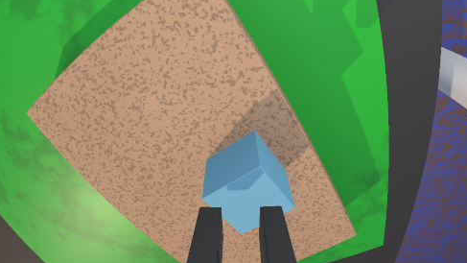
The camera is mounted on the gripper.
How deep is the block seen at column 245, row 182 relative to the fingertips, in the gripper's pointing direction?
0.6 in
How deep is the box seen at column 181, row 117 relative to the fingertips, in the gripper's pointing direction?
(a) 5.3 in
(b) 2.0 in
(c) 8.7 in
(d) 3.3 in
(b)
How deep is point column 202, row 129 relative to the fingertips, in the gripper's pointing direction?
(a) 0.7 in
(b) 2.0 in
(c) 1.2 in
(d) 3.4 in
(b)
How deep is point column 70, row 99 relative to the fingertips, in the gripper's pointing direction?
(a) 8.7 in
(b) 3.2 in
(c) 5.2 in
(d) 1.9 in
(d)
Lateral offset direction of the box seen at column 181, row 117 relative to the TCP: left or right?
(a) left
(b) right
(a)
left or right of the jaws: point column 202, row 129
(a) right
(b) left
(b)
